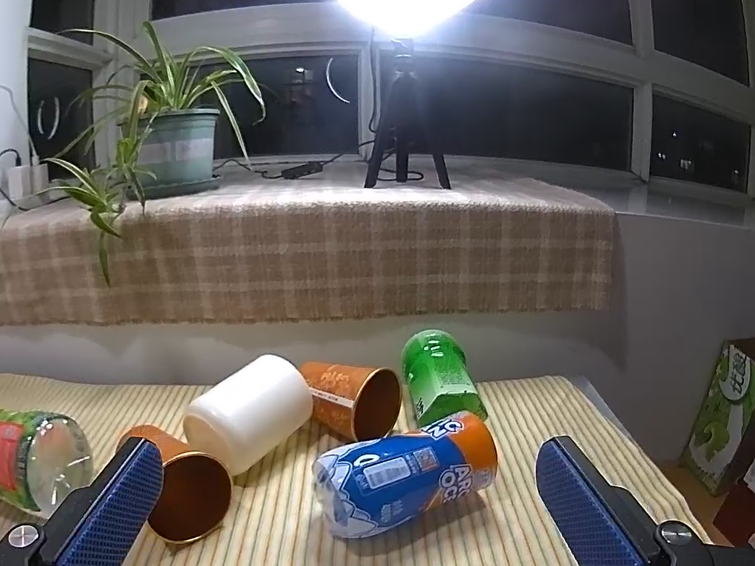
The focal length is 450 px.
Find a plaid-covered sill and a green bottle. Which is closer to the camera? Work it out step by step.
Plaid-covered sill: at (287, 257), depth ≈ 46.6 cm
Green bottle: at (442, 376), depth ≈ 38.5 cm
Compare the depths: 38.5 < 46.6
Closer to the camera: green bottle
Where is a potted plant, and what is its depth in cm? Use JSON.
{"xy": [178, 148], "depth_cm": 53.9}
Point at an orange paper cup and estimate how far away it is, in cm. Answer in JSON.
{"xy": [185, 492], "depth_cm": 28.8}
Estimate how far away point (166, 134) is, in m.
0.522
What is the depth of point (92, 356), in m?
0.506
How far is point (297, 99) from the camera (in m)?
1.122
